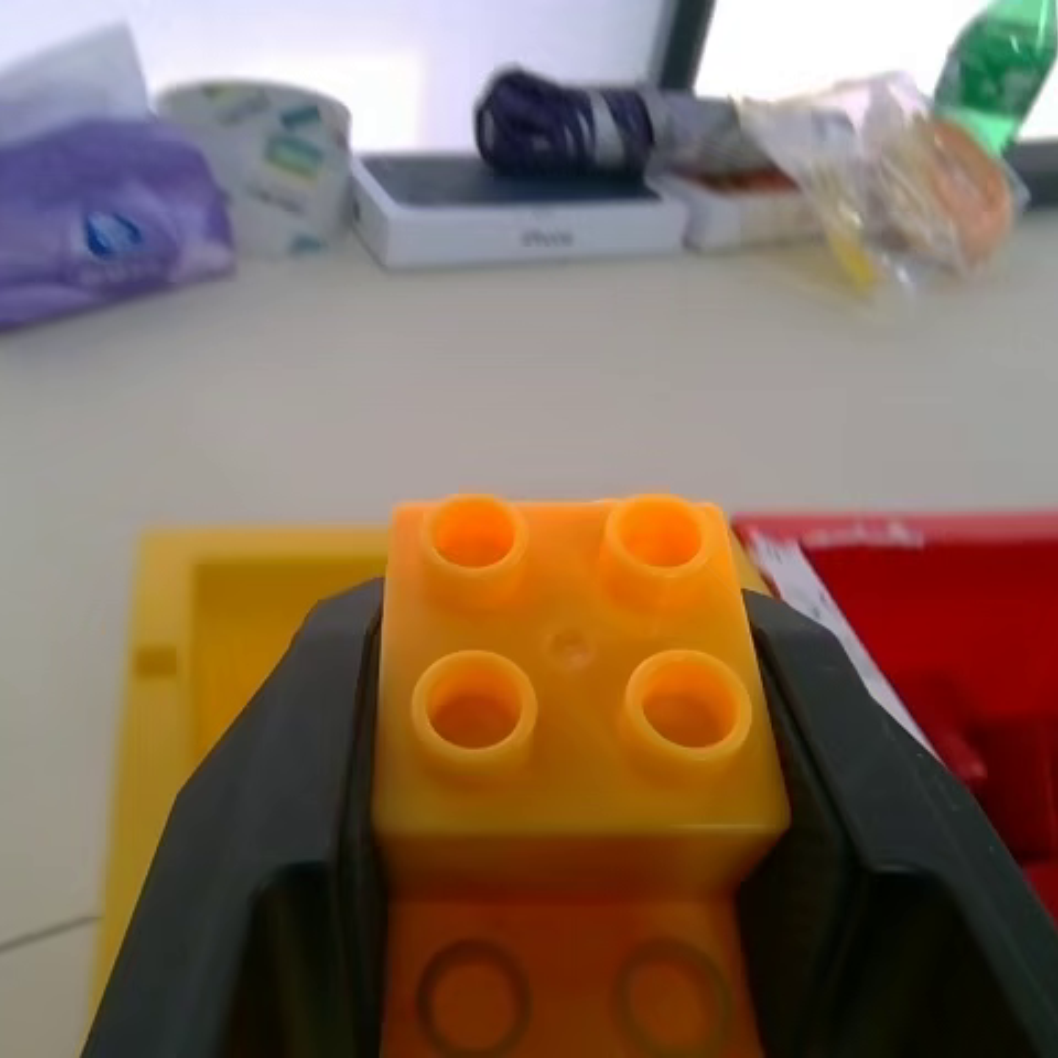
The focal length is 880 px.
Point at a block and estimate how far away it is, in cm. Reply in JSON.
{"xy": [574, 732], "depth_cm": 6.8}
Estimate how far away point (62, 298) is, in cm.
35.8
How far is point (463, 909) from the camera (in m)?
0.070
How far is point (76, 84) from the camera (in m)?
0.364
